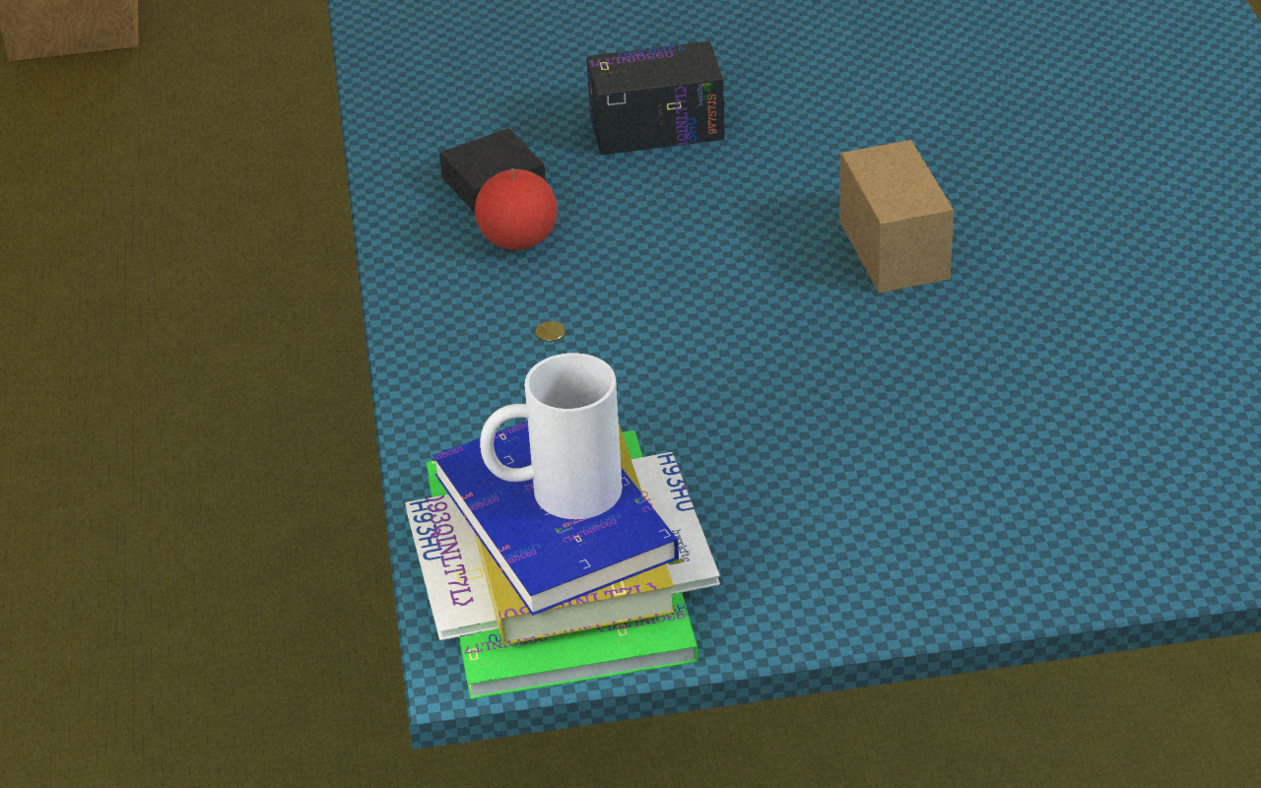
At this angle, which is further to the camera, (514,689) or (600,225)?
(600,225)

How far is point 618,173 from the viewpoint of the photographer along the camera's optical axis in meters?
2.362

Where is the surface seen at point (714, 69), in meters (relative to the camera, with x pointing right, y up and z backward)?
(0.077, 0.298, -2.365)

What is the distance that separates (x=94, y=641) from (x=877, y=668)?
148.4cm

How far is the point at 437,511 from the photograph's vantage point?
78.08 inches

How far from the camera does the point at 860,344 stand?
7.083ft

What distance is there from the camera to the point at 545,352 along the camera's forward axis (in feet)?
7.113

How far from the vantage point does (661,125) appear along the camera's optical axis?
93.47 inches

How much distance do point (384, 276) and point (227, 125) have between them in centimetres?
177.3

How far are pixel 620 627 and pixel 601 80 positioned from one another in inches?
25.74

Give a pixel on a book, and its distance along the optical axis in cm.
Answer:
[548,541], 188.3 cm

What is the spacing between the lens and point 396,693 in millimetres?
3029

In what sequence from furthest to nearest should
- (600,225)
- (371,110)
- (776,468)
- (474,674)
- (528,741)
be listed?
(528,741) > (371,110) > (600,225) > (776,468) > (474,674)

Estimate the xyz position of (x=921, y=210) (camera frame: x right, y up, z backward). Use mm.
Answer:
(245, 155, -2173)

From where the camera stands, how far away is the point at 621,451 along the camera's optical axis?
198.6 centimetres

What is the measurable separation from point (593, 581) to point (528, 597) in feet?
0.163

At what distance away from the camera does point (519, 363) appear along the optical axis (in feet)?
7.079

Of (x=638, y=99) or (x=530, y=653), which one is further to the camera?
(x=638, y=99)
